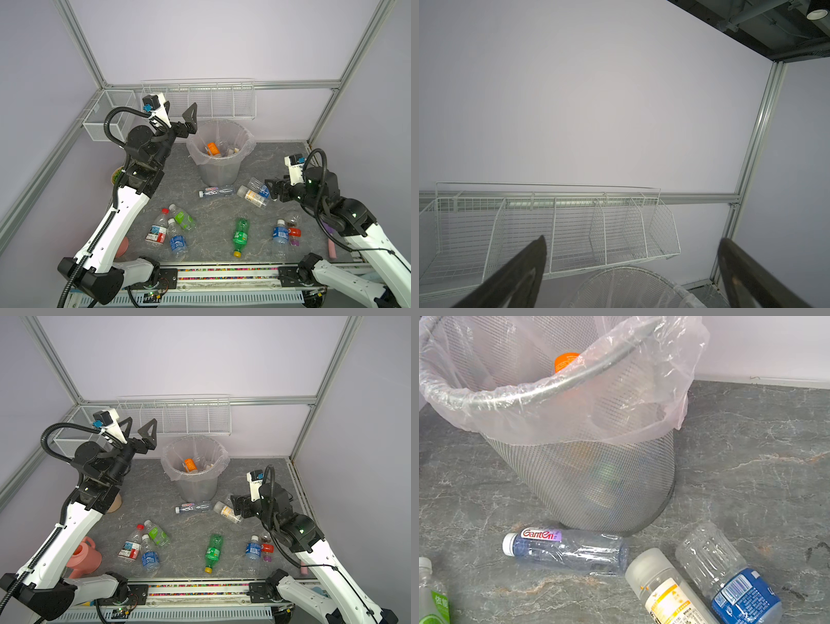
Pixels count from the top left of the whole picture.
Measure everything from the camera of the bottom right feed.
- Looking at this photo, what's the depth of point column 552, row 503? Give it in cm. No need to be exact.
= 40
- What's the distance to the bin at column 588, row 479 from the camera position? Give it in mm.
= 339
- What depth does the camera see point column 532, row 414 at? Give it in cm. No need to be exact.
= 24
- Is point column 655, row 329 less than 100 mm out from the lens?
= no
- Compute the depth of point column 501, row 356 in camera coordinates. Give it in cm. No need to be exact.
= 43
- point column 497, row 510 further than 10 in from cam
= yes
